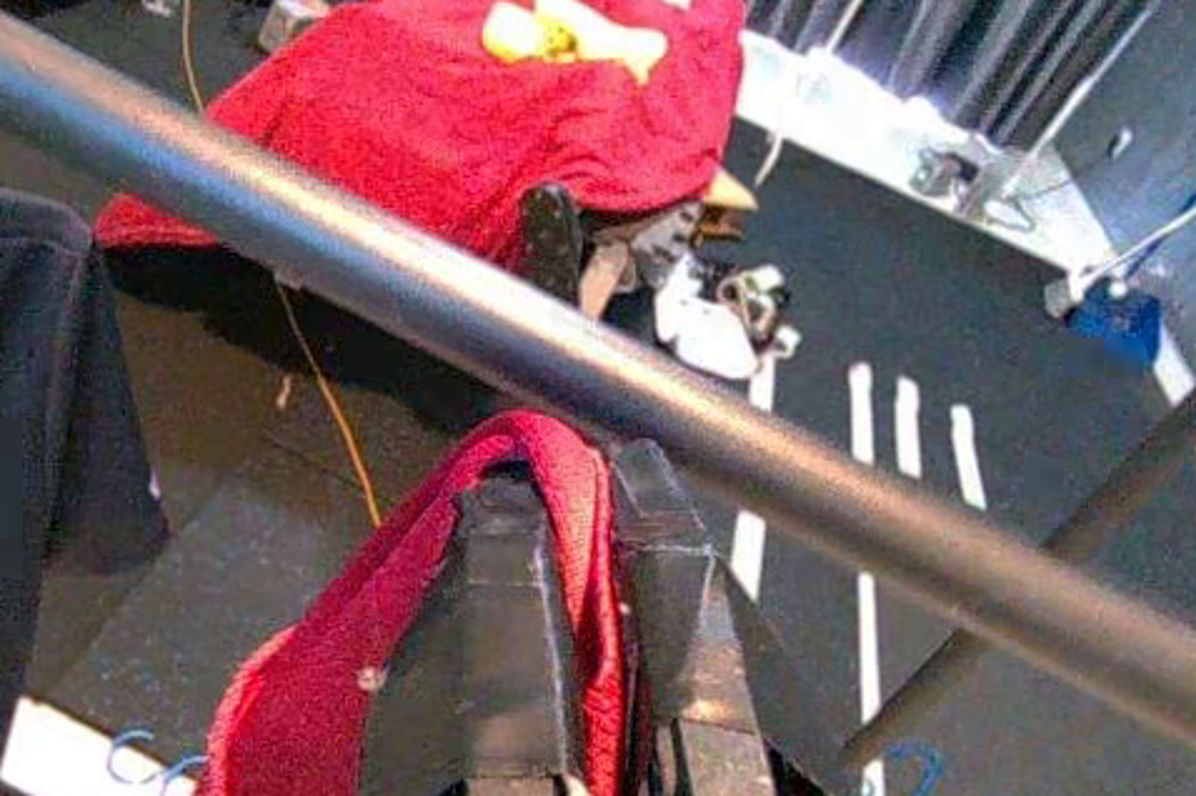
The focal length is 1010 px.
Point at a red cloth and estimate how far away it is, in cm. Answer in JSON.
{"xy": [389, 101], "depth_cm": 124.8}
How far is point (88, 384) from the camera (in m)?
0.407
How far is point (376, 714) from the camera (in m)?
0.069
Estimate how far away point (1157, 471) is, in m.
0.453
